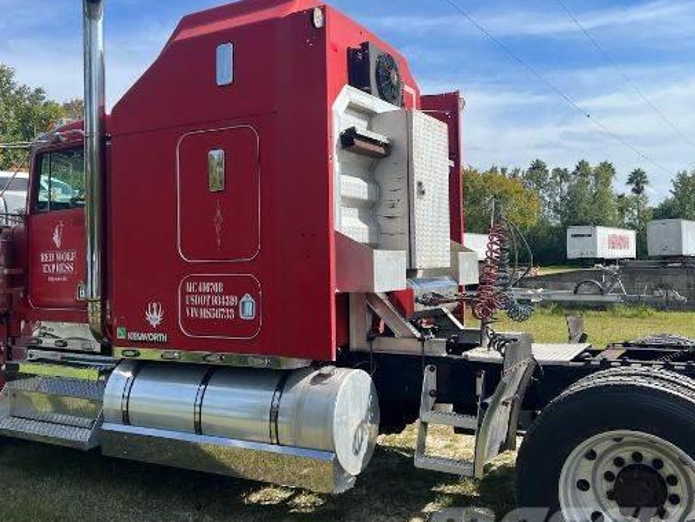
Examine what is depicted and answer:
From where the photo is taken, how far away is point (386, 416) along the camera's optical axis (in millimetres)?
5584

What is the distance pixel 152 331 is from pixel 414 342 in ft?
6.02

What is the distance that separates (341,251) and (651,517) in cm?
222

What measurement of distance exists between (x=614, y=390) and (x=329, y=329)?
5.33ft

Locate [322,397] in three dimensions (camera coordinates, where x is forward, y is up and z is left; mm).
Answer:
(4526, -819, 151)

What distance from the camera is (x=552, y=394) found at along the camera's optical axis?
15.6 feet

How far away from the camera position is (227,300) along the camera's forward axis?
4.93m

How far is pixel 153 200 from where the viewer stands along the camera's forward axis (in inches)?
204

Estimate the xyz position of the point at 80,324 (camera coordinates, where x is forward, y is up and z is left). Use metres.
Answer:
(5.94, -0.51, 2.15)

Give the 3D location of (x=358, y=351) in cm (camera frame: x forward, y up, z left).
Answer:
(511, -62, -7)

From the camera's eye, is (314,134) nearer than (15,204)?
Yes

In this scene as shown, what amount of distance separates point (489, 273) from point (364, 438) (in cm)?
146

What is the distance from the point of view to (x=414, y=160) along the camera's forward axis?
5368 mm

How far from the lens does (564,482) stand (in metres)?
4.03

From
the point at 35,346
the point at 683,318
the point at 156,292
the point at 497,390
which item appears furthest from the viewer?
the point at 683,318

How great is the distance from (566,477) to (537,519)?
0.90 feet

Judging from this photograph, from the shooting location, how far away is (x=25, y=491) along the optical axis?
542 cm

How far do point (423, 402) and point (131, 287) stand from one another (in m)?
2.22

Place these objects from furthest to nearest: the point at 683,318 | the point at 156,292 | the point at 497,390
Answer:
the point at 683,318
the point at 156,292
the point at 497,390

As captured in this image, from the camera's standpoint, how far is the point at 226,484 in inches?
222

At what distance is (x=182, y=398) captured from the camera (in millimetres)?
4974

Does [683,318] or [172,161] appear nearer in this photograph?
[172,161]

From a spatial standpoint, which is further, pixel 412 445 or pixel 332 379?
pixel 412 445
